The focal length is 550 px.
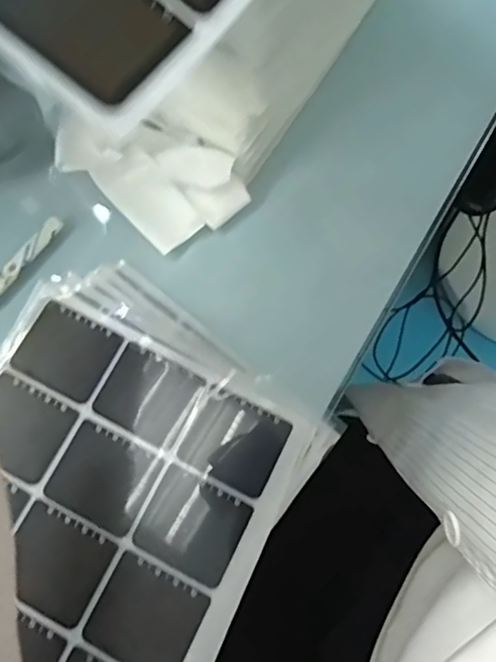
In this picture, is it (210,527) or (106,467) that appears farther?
(106,467)

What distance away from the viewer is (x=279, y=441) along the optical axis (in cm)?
33.4

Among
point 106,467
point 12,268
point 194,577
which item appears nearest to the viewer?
point 194,577

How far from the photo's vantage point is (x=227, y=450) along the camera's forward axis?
331mm

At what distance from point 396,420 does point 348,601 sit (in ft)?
0.500

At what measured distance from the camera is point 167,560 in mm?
313

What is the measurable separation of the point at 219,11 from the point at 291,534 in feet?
1.292

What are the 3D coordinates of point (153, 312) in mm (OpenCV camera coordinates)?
(-63, -12, 362)

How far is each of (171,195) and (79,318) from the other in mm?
107

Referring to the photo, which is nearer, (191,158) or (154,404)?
(154,404)

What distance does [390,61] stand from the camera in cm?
48.5

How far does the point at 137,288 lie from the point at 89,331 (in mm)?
46

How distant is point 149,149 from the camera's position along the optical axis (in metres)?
0.388

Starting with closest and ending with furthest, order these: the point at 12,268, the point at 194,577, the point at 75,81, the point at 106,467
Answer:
1. the point at 75,81
2. the point at 194,577
3. the point at 12,268
4. the point at 106,467

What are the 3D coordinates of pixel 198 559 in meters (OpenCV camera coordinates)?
(-0.028, 0.128, 0.315)

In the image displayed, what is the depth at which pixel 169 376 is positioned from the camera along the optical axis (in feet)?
1.116

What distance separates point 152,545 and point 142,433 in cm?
6.3

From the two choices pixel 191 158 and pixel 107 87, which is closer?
pixel 107 87

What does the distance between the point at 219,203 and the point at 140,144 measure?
72 mm

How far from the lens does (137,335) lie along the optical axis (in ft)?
1.140

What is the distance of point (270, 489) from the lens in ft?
1.080

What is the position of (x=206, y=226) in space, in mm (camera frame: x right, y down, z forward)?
(-30, -74, 384)

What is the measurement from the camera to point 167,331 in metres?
0.357
